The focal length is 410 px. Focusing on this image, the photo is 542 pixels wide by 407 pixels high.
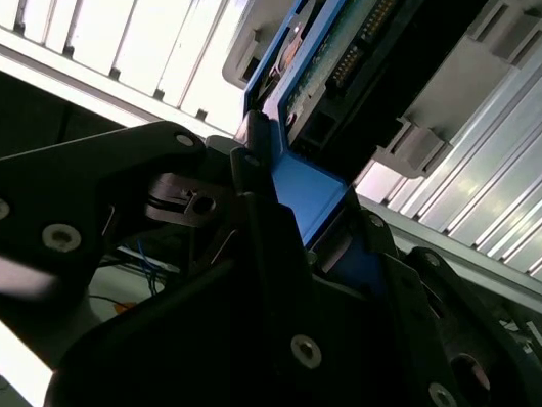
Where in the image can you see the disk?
[365,13]

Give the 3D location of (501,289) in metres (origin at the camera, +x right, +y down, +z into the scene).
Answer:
(0.265, 0.099, 0.473)

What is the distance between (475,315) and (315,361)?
2.24 inches

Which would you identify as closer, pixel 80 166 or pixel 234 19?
pixel 80 166

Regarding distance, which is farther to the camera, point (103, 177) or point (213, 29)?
point (213, 29)

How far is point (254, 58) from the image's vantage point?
31.5 centimetres

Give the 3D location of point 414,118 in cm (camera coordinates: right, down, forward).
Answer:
(12.4, -7.4, 34.8)

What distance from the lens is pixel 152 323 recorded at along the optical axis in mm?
67

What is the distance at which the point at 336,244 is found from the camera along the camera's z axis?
0.430 feet

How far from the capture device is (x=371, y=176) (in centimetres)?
39.0

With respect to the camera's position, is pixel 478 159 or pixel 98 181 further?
pixel 478 159

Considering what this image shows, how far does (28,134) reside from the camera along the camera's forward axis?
4.035 feet

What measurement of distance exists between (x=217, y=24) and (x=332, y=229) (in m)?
0.241

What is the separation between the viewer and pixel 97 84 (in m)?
0.338

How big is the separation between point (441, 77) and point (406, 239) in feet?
0.572

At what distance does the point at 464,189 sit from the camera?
1.314 ft

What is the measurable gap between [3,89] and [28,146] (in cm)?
18.6

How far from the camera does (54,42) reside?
31.8 centimetres
